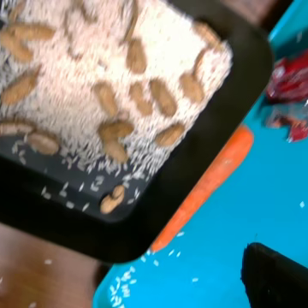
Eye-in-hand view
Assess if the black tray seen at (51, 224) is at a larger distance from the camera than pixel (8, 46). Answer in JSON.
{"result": true}
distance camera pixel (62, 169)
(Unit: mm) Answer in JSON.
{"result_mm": 211}
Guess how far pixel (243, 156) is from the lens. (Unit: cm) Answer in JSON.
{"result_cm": 21.3}
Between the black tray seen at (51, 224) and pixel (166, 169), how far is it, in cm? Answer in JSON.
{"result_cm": 10.2}
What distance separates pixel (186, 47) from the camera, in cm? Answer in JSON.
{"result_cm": 19.4}
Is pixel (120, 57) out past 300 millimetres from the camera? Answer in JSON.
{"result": false}
